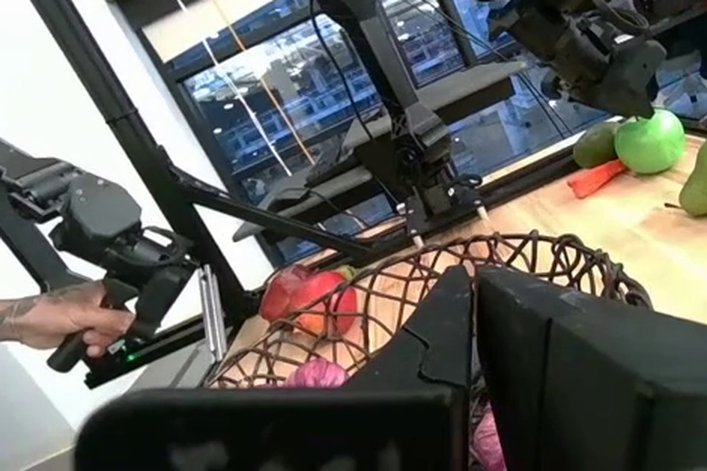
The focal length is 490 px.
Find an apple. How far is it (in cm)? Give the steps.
Pixel: (288, 280)
Edges: (264, 318), (298, 265)
Size in pixels = √((298 − 264)² + (318 − 265)²) = 63 px
Physical size ≈ 7.9 cm
Depth = focal length × physical size ÷ size in pixels = 490 × 7.9 ÷ 63 = 61.4 cm
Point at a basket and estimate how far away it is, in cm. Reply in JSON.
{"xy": [388, 312], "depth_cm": 57.7}
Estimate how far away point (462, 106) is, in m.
1.092
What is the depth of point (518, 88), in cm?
113.2
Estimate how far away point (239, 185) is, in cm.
378.4
